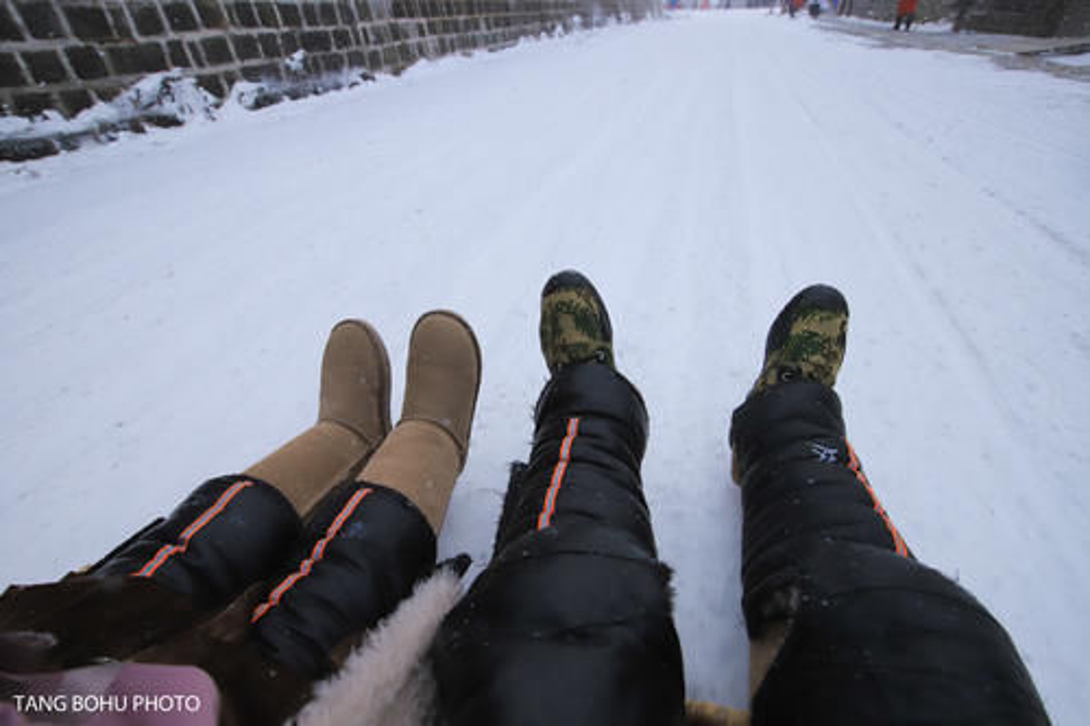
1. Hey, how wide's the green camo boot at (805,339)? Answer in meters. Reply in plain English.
Somewhere near 0.121 metres.
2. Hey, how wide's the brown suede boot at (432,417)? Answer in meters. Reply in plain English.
Somewhere near 0.107 metres.
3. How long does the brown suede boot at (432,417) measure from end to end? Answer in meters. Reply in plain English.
Estimated 0.297 metres.
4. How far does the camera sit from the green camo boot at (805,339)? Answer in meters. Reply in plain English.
Close to 0.857 metres.
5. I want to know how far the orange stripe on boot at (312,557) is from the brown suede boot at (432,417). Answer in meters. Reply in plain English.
~0.292 metres
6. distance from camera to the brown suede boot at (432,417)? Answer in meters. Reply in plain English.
I'd say 0.822 metres.
